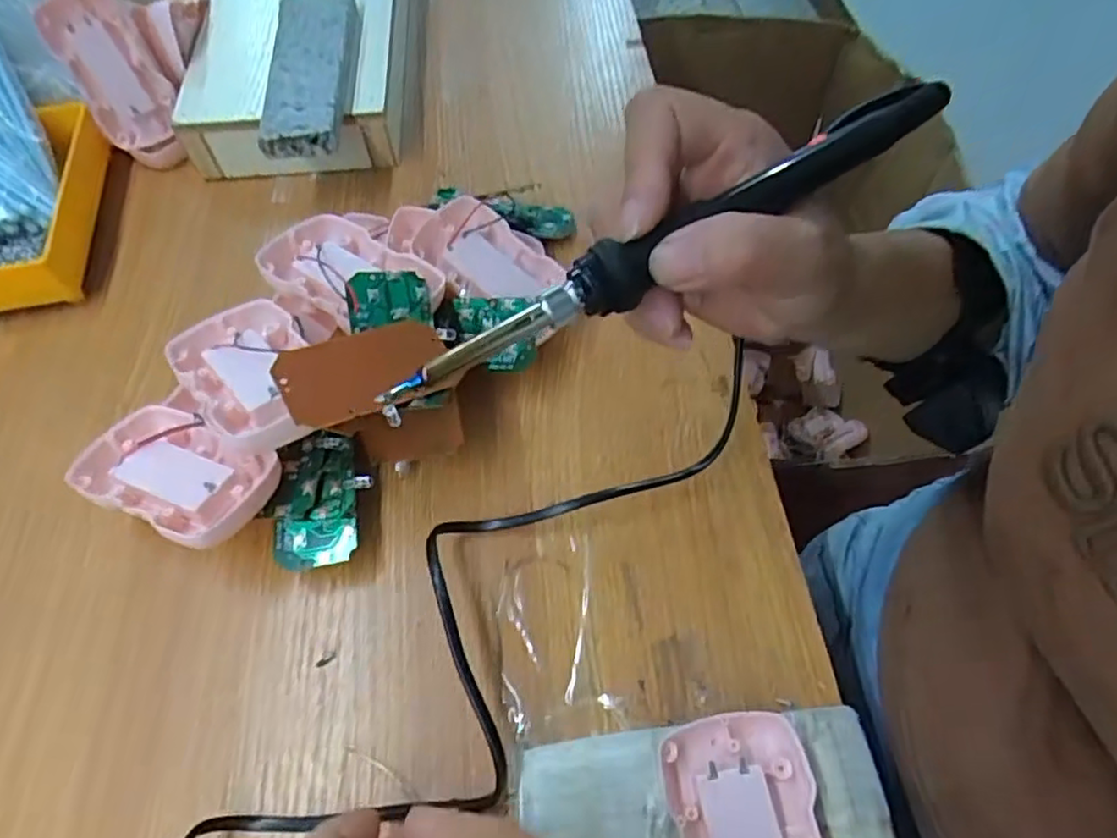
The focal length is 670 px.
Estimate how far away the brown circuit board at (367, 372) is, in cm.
29.2
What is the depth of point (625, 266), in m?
0.21
